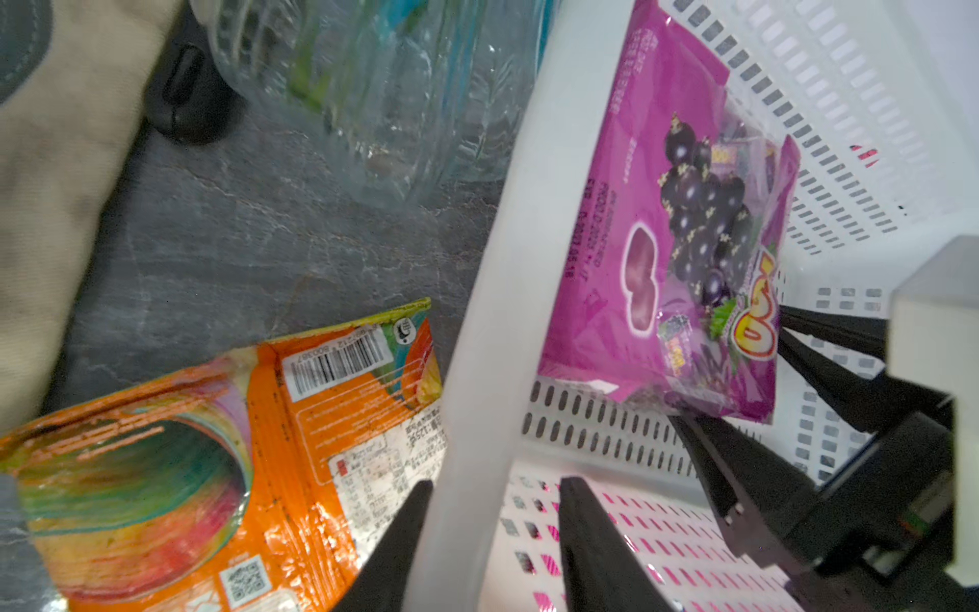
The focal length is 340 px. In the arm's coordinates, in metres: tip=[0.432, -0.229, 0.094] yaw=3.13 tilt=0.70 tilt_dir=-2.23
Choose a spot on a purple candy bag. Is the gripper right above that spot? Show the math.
Purple candy bag: at (684, 238)
Going straight down, the gripper lands at: (438, 443)
Error right in the image ~ 0.083 m
Error up in the image ~ 0.076 m
Image right, in the arm's axes = (cos(yaw), sin(yaw)) = (cos(3.13), sin(3.13)) = (-1.000, 0.012)
Image up, in the arm's axes = (-sin(yaw), cos(yaw)) = (-0.012, -1.000)
Move = error right * image right + error up * image up = 0.083 * (-1.000, 0.012) + 0.076 * (-0.012, -1.000) = (-0.084, -0.075) m
New position = tip + move = (0.432, -0.229) + (-0.084, -0.075) = (0.348, -0.304) m
Distance to move = sqrt((-0.084)**2 + (-0.075)**2) = 0.113 m
Lined up (within 0.02 m)? 0.113 >= 0.02, so no
